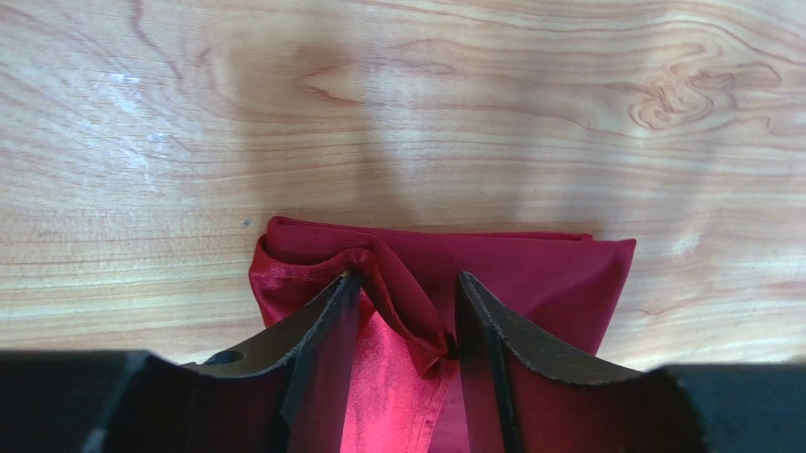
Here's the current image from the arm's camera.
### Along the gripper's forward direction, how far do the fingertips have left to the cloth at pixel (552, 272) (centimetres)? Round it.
about 2 centimetres

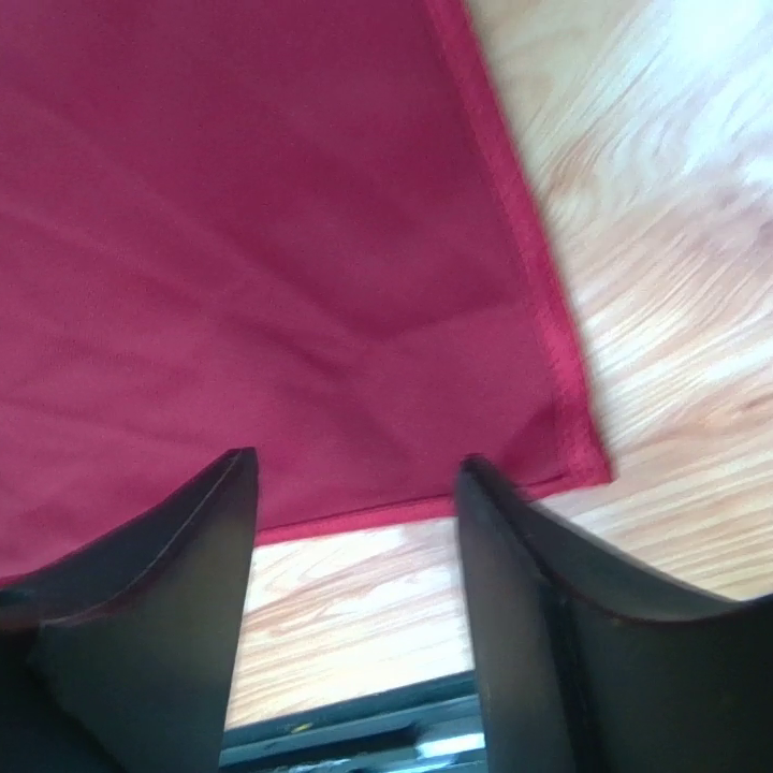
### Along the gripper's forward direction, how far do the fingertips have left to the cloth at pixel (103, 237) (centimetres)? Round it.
about 8 centimetres

